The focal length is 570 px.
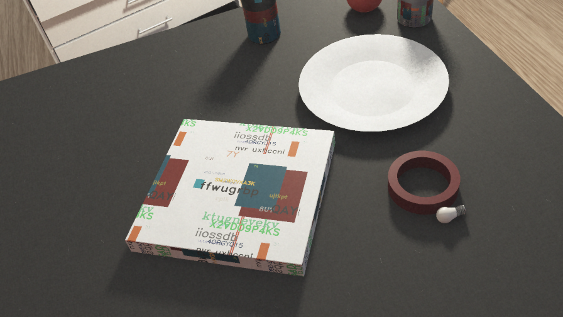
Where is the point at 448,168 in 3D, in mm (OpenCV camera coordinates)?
(244, 14, 830)

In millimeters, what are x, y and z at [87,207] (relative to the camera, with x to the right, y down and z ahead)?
(-305, 78, 897)

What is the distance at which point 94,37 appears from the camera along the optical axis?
2183 millimetres

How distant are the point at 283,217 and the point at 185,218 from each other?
5.61 inches

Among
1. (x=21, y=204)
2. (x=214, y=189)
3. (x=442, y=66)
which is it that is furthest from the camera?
(x=442, y=66)

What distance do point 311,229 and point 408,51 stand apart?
0.43 m

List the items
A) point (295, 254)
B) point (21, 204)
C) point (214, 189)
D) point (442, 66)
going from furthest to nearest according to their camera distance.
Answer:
point (442, 66) > point (21, 204) > point (214, 189) > point (295, 254)

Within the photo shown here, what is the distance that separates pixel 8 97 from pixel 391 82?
0.74 meters

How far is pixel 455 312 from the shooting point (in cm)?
70.7

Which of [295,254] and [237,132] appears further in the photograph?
[237,132]

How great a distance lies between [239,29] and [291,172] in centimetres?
43.9

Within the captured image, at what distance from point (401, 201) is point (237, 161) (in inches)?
10.06

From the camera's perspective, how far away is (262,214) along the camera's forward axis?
807 millimetres

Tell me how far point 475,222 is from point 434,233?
60mm

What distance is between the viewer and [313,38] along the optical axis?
1122 millimetres

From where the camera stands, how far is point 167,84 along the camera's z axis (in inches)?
42.53

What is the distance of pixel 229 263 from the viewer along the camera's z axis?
0.79 m

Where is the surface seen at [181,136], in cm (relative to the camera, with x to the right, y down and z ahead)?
(-16.4, -3.7, 93.6)

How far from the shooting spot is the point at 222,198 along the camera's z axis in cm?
83.7

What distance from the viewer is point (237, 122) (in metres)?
0.99

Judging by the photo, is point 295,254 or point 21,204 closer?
point 295,254

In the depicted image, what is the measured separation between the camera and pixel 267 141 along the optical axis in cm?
90.3
